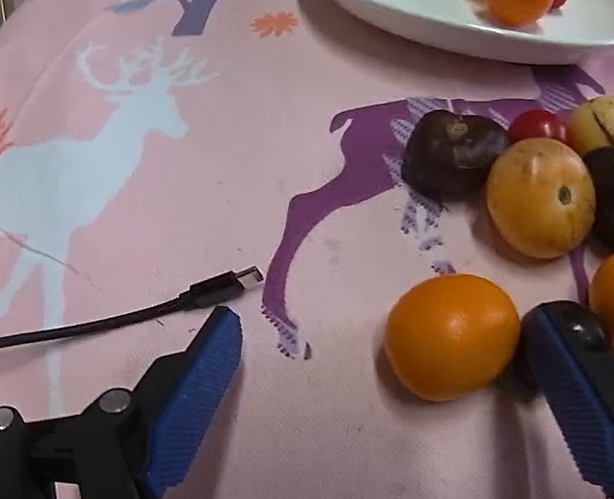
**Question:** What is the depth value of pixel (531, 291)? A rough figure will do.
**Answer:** 0.14 metres

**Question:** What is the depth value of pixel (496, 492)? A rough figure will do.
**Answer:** 0.11 metres

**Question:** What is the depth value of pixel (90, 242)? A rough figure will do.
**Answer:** 0.17 metres

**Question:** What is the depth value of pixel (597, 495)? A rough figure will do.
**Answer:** 0.10 metres

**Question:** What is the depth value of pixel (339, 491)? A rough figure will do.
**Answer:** 0.11 metres

